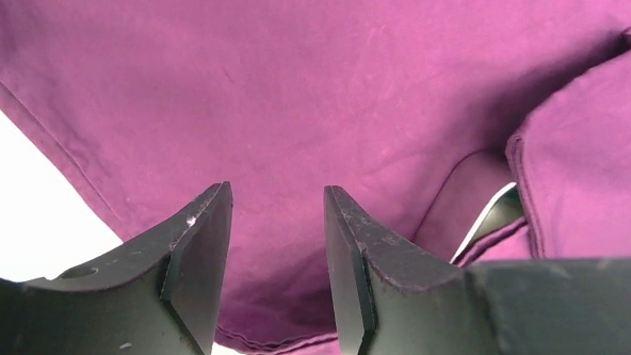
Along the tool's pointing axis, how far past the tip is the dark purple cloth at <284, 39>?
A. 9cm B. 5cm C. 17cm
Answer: A
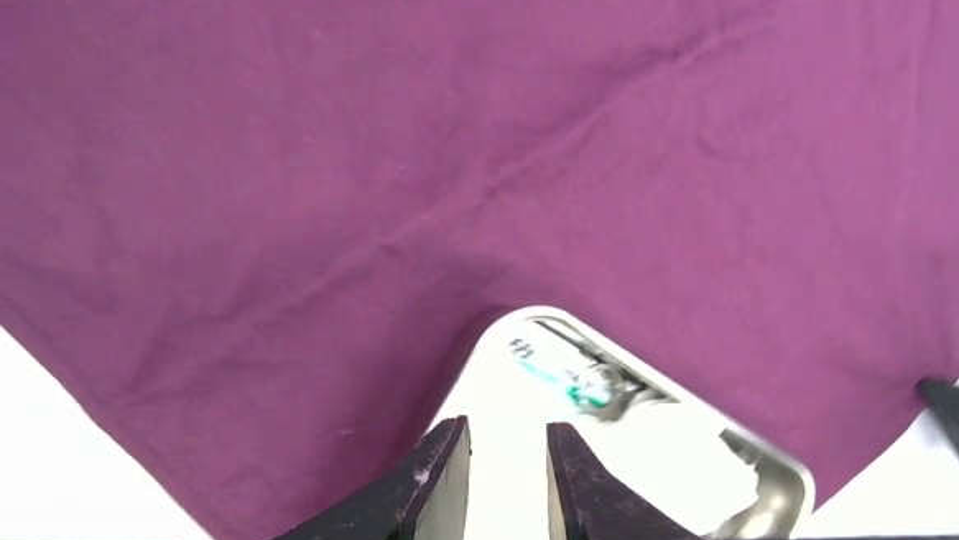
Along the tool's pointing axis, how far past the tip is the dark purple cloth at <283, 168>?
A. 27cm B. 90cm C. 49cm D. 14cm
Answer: D
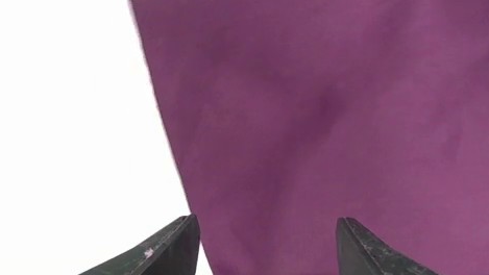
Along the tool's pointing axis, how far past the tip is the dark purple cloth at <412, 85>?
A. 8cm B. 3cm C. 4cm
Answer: A
